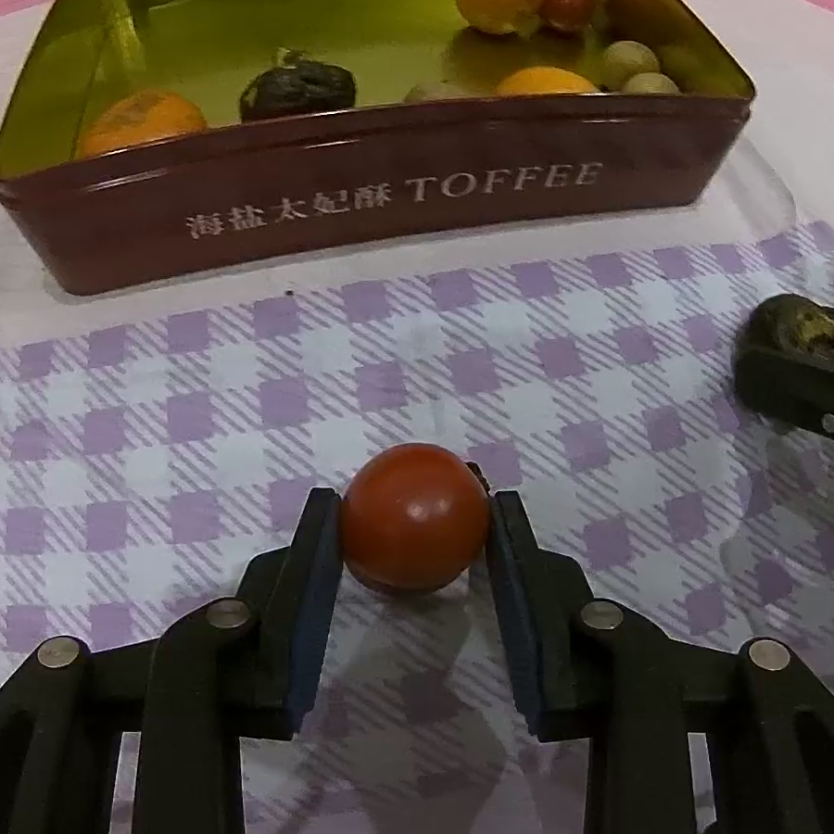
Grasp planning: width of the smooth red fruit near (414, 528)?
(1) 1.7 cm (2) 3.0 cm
(2)
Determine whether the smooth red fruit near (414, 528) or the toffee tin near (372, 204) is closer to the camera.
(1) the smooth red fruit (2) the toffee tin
(1)
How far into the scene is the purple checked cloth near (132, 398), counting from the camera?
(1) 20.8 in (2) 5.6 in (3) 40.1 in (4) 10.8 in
(2)
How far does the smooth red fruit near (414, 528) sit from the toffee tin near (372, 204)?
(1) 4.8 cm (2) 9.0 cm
(2)
